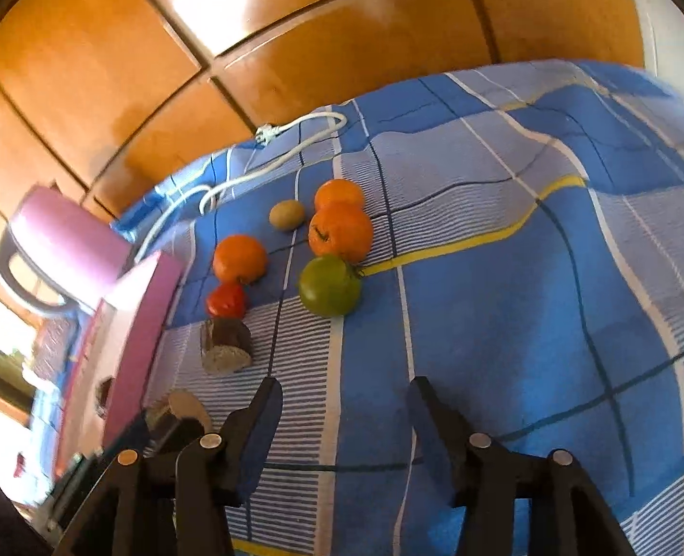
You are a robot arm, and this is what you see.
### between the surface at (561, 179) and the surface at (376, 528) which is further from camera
Measured from the camera, the farther of the surface at (561, 179) and the surface at (376, 528) is the surface at (561, 179).

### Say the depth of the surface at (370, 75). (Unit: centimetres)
Seen from the camera, the surface at (370, 75) lies at a depth of 35.4 cm.

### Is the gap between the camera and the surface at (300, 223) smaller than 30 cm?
yes

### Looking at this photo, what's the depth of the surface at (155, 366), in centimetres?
The surface at (155, 366) appears at a camera distance of 20.9 cm.

